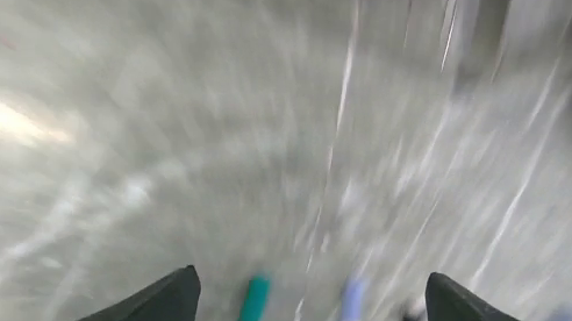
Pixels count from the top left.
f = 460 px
Is the teal cap near [258, 289] left or right of the gripper, and by how much? Round it. Spell it out.
Answer: left four centimetres
so is the white pen near [414, 314] left of the tool tip or what
Yes or no?
Answer: no
Report the distance the teal cap near [258, 289] lies ahead of the fingertips along the gripper's heading. Round it. Spell it out.
Answer: seven centimetres
Given the gripper's current pointing direction, how far ahead of the fingertips is the white pen near [414, 314]? Round it. Spell it out.
Answer: nine centimetres
